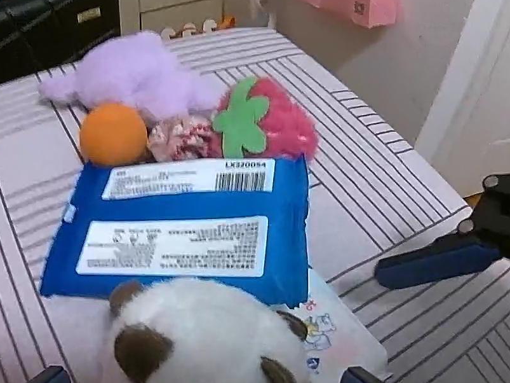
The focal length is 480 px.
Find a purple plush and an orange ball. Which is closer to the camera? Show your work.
Purple plush: at (137, 72), depth ≈ 28.9 cm
Orange ball: at (112, 132), depth ≈ 25.7 cm
Comparison: 25.7 < 28.9
Closer to the camera: orange ball
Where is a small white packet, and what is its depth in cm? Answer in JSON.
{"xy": [338, 341], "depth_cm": 20.3}
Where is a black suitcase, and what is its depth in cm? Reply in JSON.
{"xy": [49, 23], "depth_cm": 72.8}
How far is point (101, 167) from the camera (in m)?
0.259
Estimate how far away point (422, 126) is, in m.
0.860
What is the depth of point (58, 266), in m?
0.228
